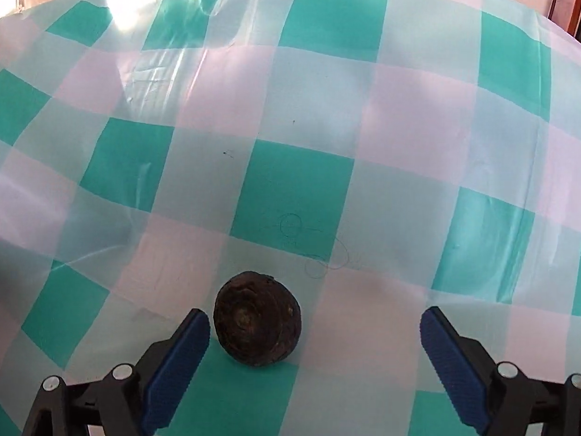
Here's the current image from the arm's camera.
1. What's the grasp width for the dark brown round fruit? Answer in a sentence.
The width across the dark brown round fruit works out to 41mm.
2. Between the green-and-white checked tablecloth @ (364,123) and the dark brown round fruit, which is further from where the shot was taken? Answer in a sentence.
Of the dark brown round fruit and the green-and-white checked tablecloth, the one with the larger depth is the green-and-white checked tablecloth.
